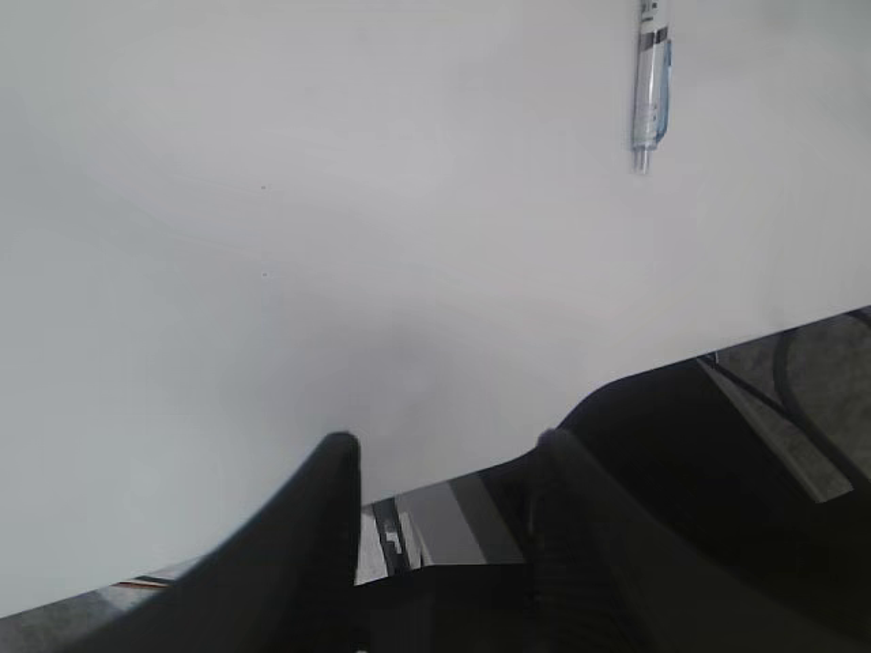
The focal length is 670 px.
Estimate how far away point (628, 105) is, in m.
0.308
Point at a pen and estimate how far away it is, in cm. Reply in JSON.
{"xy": [651, 94], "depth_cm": 30.2}
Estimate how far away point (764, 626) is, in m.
0.064
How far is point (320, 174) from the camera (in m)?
0.290
